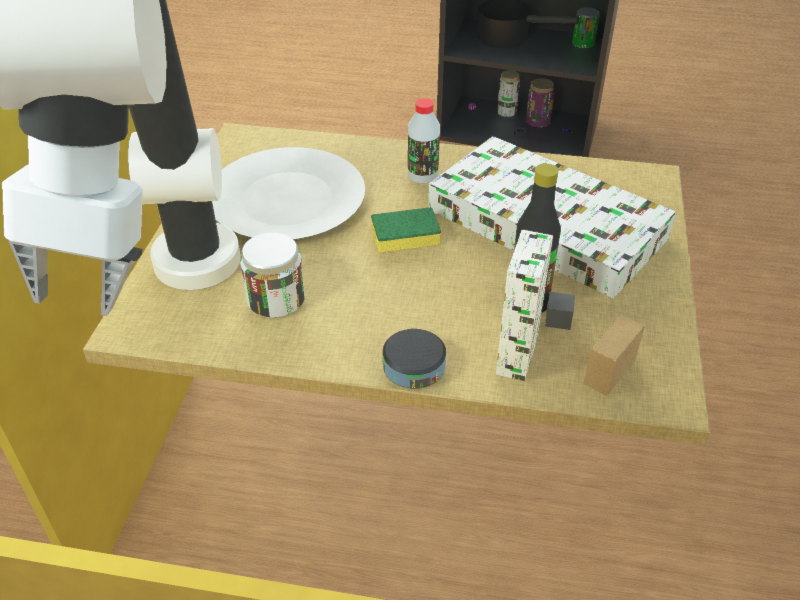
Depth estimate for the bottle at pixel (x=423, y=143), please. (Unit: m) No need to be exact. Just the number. 1.4
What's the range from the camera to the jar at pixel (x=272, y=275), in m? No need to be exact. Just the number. 1.2
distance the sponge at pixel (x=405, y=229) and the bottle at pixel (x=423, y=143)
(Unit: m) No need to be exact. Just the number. 0.2
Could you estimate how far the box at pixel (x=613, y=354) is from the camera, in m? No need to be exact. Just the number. 1.1
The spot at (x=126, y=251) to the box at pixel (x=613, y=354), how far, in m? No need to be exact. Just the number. 0.6
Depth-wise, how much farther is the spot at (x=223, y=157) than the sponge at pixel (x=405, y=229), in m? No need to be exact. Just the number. 0.2
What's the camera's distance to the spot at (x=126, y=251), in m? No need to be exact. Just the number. 0.7
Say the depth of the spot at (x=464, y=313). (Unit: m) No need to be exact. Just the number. 1.2
